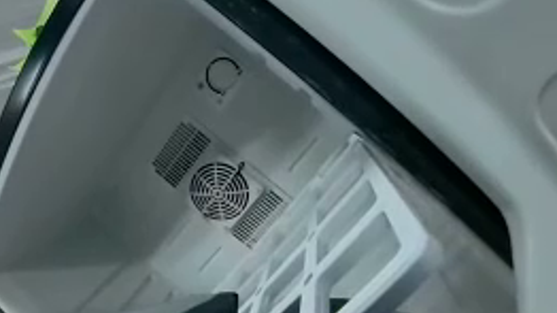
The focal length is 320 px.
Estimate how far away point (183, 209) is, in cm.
43.8
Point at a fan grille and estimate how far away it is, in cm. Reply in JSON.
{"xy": [217, 188], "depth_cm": 42.4}
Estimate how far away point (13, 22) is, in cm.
219.4
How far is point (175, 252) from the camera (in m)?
0.452
